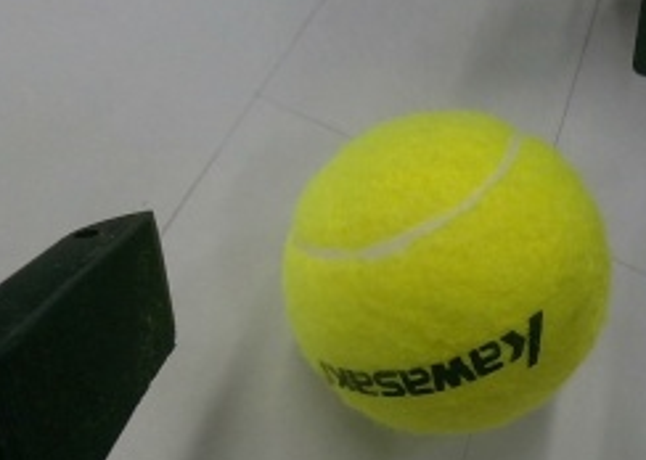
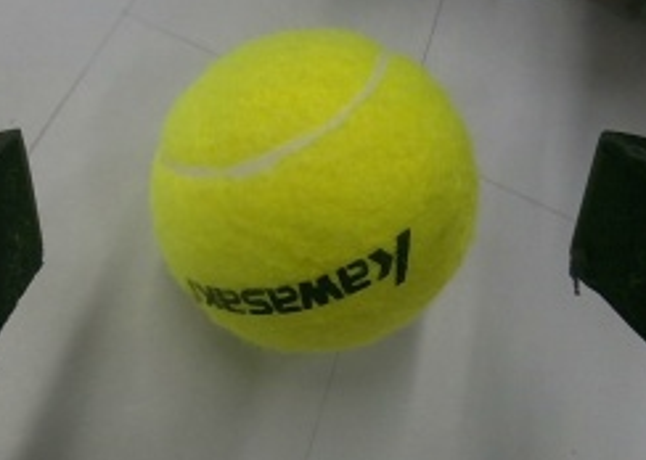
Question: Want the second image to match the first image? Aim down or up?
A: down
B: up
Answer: B

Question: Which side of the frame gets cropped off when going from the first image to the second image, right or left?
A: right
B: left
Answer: B

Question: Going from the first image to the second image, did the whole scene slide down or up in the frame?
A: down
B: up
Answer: B

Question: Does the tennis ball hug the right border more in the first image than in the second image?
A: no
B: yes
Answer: B

